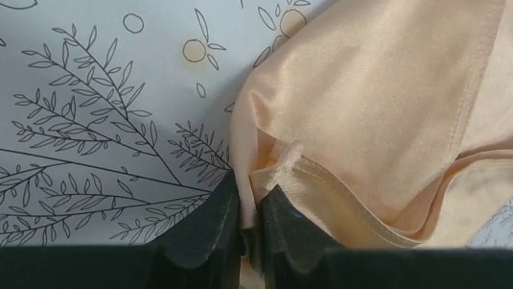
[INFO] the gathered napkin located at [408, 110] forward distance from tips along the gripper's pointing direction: 5.0 centimeters
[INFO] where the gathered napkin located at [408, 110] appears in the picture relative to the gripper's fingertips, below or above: above
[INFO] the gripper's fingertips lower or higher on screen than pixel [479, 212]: higher
